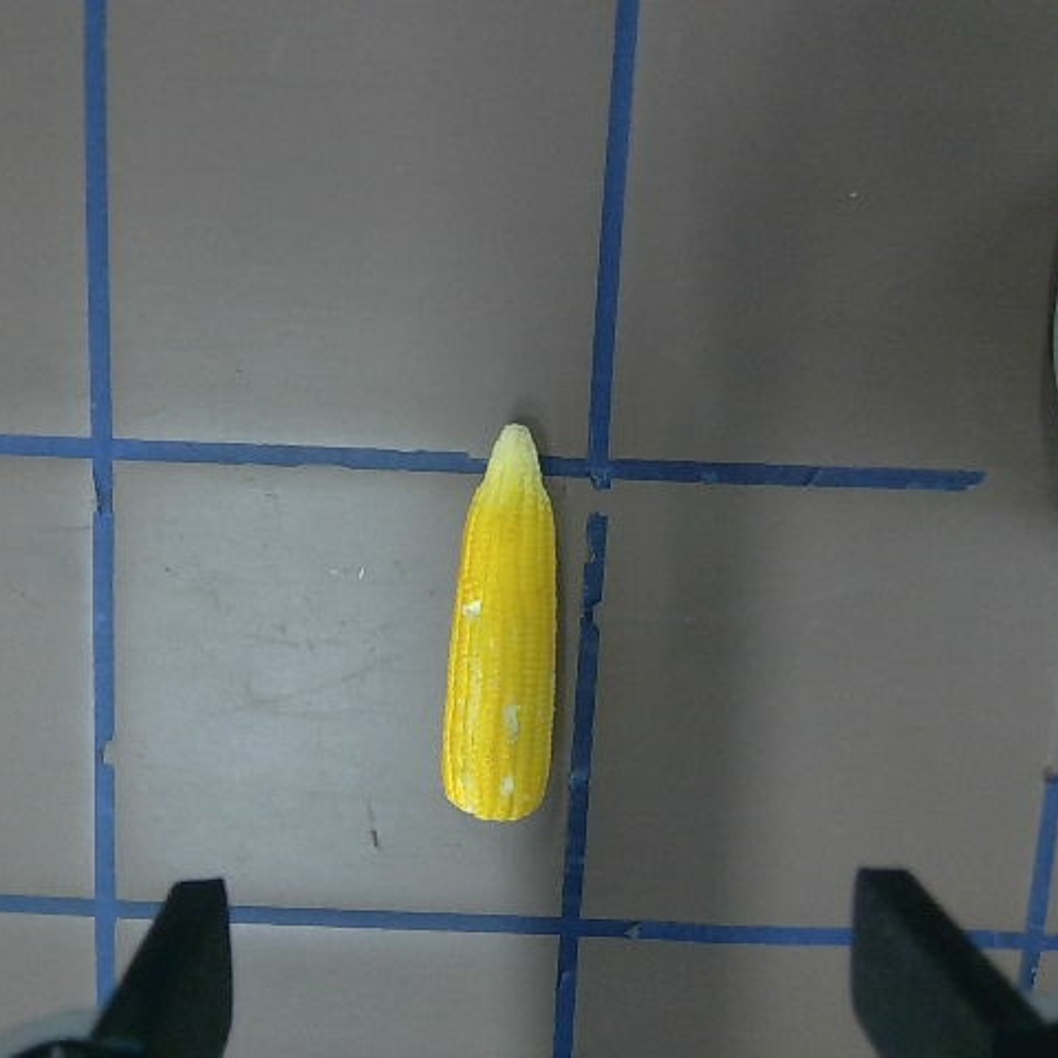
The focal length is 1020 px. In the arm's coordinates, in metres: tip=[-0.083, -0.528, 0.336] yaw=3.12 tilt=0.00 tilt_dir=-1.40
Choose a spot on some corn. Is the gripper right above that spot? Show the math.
Corn: at (499, 715)
Going straight down, the gripper lands at: (487, 590)
Error right in the picture ≈ 0.004 m
Error up in the picture ≈ -0.056 m
Picture right, in the arm's axes = (cos(yaw), sin(yaw)) = (cos(3.12), sin(3.12)) = (-1.000, 0.022)
Picture up, in the arm's axes = (-sin(yaw), cos(yaw)) = (-0.022, -1.000)
Move = error right × picture right + error up × picture up = 0.004 × (-1.000, 0.022) + (-0.056) × (-0.022, -1.000) = (-0.003, 0.056) m
New position = tip + move = (-0.083, -0.528) + (-0.003, 0.056) = (-0.086, -0.472) m
Length of the move = √((-0.003)² + 0.056²) = 0.056 m
Lined up (within 0.02 m)? 0.056 ≥ 0.02, so no
